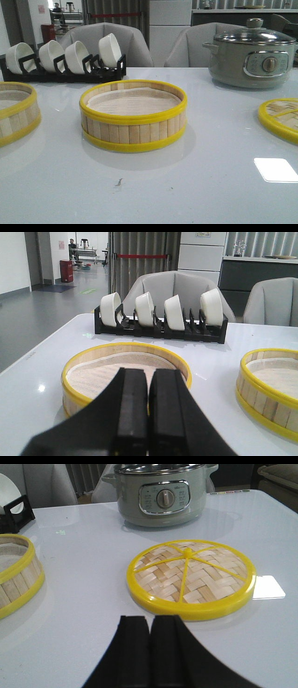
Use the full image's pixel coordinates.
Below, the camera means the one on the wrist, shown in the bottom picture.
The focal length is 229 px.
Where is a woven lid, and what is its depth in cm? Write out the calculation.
Position in the image: (191, 578)
Opposite edges: (126, 574), (254, 585)
Span in pixels = √((254 - 126)² + (585 - 574)²) = 128 px
Real span ≈ 20.7 cm
Distance = focal length × real span / span in pixels = 229 × 20.7 / 128 = 37.0 cm
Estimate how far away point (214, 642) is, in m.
0.292
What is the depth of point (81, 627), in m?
0.333
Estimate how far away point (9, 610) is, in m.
0.367
